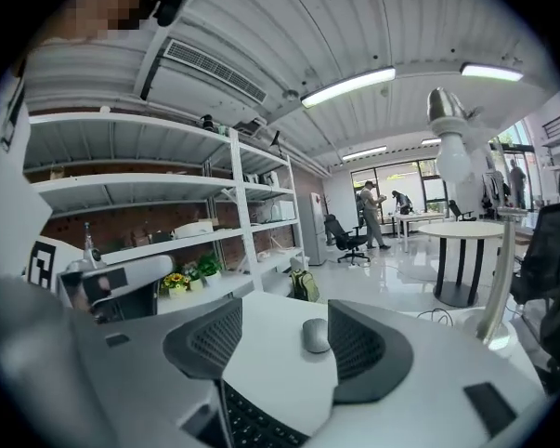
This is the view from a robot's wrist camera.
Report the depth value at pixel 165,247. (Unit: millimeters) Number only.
692
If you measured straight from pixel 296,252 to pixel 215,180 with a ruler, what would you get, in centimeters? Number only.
132.9
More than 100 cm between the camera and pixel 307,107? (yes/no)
yes
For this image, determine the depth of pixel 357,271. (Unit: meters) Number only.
2.110
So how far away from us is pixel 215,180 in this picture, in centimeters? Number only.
101.9
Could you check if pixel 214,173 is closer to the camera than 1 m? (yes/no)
no
